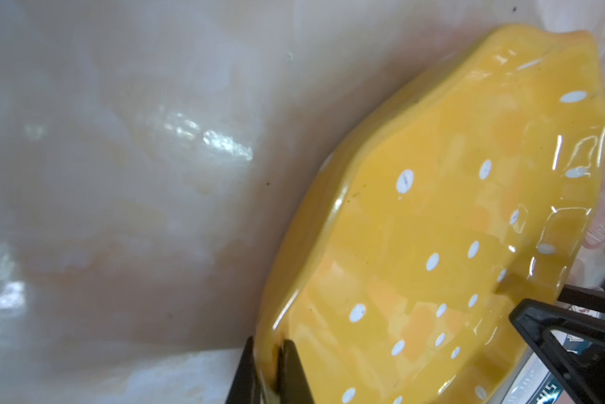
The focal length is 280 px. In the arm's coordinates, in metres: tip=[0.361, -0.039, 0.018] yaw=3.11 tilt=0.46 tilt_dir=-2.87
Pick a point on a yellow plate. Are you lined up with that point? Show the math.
Yellow plate: at (439, 226)
Spot straight below the gripper: (255, 336)
Error right in the picture ≈ 0.078 m
Error up in the picture ≈ 0.029 m
Picture right, in the arm's axes = (cos(yaw), sin(yaw)) = (cos(3.11), sin(3.11)) = (-1.000, 0.032)
Picture up, in the arm's axes = (-sin(yaw), cos(yaw)) = (-0.032, -1.000)
Move = error right × picture right + error up × picture up = 0.078 × (-1.000, 0.032) + 0.029 × (-0.032, -1.000) = (-0.079, -0.027) m
New position = tip + move = (0.361, -0.039) + (-0.079, -0.027) = (0.282, -0.066) m
Length of the move = √((-0.079)² + (-0.027)²) = 0.083 m
Lined up (within 0.02 m)? 0.083 ≥ 0.02, so no
